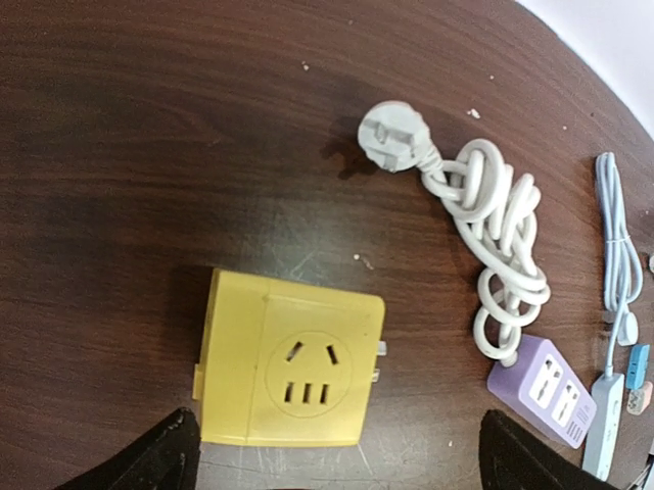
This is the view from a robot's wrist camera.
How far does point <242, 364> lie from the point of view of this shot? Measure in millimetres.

Roughly 102 mm from the viewpoint.

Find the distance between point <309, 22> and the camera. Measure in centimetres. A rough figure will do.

Close to 17 cm.

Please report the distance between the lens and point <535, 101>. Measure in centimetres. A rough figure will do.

Maybe 26 cm.

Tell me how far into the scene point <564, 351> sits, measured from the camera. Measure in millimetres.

It's roughly 267 mm from the lens.

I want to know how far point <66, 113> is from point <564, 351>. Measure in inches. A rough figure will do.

Approximately 16 in.

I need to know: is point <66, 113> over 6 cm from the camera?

yes

